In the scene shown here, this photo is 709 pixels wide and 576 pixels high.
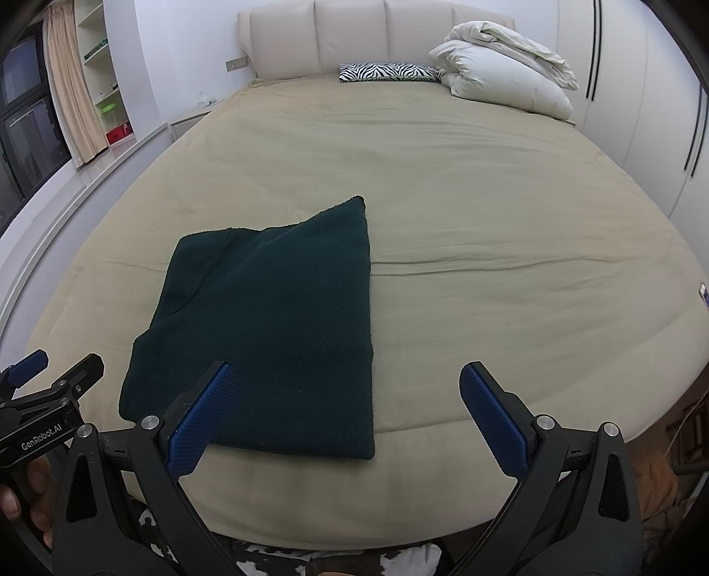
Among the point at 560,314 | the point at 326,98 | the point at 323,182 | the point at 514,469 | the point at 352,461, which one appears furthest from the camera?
the point at 326,98

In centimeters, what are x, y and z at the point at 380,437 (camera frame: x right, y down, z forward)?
(2.3, 11.0, 18.6)

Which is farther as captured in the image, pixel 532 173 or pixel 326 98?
pixel 326 98

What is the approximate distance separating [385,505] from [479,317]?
0.19m

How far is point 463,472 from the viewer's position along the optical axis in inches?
6.30

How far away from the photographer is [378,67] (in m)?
1.17

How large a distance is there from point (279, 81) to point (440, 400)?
1.91 meters

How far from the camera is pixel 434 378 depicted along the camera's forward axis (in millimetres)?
213

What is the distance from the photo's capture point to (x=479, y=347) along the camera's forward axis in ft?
0.74

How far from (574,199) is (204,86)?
246.8 centimetres

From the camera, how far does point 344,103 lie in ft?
2.52

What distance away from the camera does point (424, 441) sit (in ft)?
0.59

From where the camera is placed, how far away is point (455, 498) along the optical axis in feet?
0.48

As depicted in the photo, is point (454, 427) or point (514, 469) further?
point (454, 427)

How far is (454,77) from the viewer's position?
0.87m

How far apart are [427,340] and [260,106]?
42.35 inches

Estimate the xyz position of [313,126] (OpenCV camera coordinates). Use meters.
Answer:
(-0.090, -0.419, 0.612)

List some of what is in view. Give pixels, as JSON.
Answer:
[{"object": "garment", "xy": [274, 328]}]
